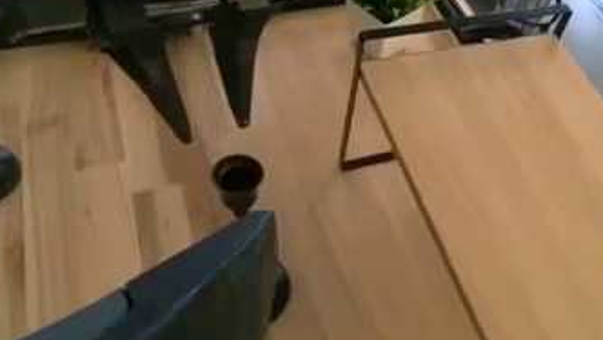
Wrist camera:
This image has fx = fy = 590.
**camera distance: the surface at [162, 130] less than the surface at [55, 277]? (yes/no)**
No.

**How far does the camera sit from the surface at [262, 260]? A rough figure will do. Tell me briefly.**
Depth: 10 cm.

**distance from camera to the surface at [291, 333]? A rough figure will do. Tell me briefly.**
That's 51 cm.

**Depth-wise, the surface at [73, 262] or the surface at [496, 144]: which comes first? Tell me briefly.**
The surface at [496, 144], by the look of it.

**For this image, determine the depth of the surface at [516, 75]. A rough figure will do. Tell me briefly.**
I'd say 49 cm.

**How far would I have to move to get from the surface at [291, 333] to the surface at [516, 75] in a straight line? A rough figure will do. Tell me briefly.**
Around 29 cm, point to point.

